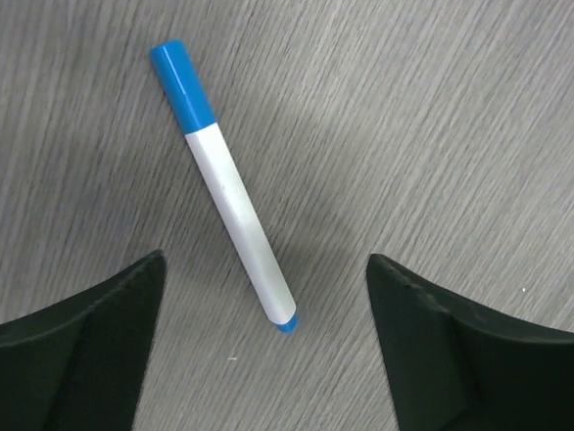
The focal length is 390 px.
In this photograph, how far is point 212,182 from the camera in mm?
146

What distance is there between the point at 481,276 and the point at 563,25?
0.356 feet

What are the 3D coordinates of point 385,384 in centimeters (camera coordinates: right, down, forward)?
(5.0, 8.6, 19.6)

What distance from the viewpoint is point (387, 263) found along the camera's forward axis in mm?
132

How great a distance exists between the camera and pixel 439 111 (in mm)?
154

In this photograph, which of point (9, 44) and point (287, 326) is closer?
point (9, 44)

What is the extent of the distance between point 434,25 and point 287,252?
105 mm

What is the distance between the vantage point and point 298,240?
16.4 cm

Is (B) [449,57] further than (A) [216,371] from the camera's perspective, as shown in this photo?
No

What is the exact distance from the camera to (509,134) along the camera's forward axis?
0.161m

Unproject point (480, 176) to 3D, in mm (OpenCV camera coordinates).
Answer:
(83, -17, 166)

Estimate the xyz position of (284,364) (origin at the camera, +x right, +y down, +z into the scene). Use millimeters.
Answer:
(-1, 71, 184)

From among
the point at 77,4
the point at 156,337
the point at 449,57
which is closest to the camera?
the point at 77,4

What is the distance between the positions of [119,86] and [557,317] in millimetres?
229

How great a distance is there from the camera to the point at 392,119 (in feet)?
0.500

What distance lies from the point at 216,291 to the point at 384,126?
98mm

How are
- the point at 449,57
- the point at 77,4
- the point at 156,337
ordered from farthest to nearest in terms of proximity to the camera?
the point at 156,337
the point at 449,57
the point at 77,4

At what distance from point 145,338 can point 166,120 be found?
77 millimetres

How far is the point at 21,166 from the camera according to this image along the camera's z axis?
0.139 metres

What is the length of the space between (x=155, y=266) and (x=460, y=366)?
0.101 metres

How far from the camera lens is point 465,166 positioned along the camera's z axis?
16.3cm

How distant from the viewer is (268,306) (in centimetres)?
16.4

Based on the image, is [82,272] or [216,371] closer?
[82,272]
